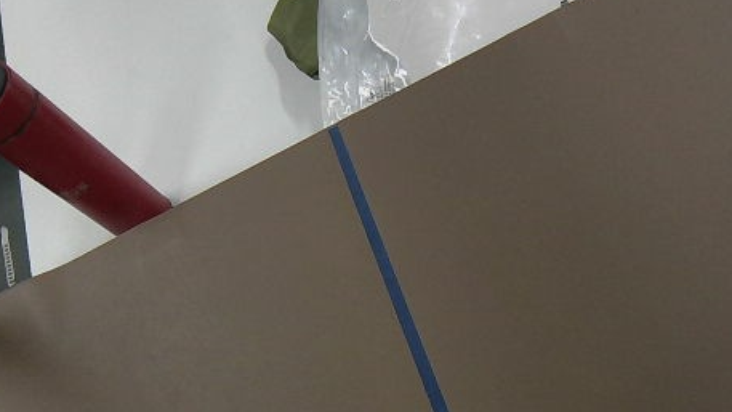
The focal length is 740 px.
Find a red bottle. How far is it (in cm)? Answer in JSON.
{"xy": [48, 145], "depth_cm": 63.9}
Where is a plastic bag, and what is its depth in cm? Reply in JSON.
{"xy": [353, 10], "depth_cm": 76.3}
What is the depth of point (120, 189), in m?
0.712
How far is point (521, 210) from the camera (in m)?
0.562
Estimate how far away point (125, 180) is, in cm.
71.6
